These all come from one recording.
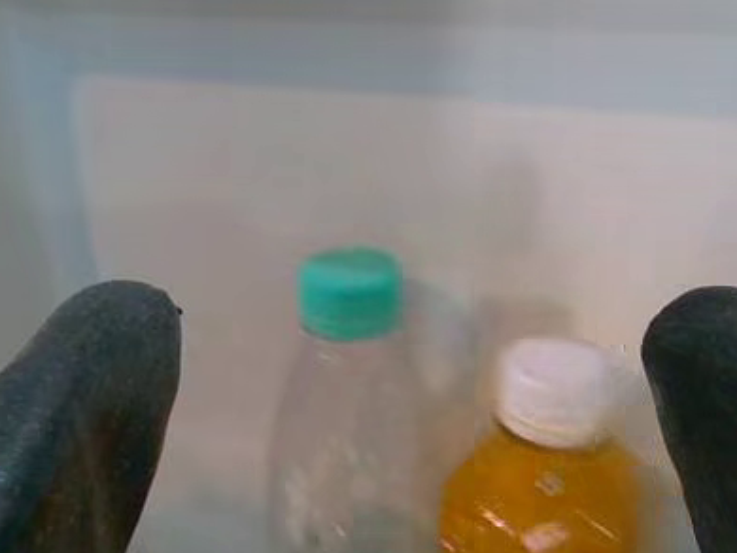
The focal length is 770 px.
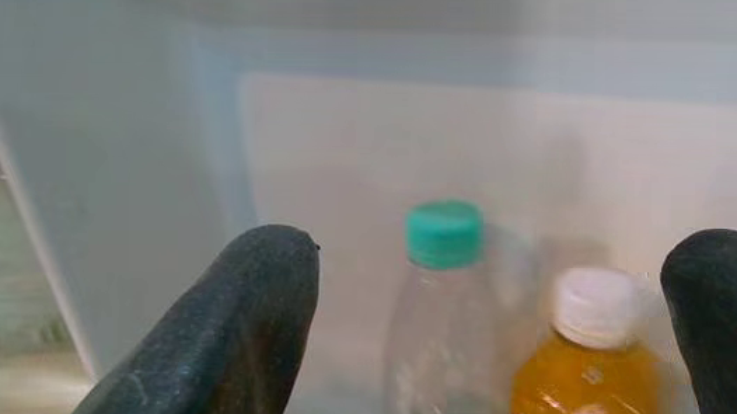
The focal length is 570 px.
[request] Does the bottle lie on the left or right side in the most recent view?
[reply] right
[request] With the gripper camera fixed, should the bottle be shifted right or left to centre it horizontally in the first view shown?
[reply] left
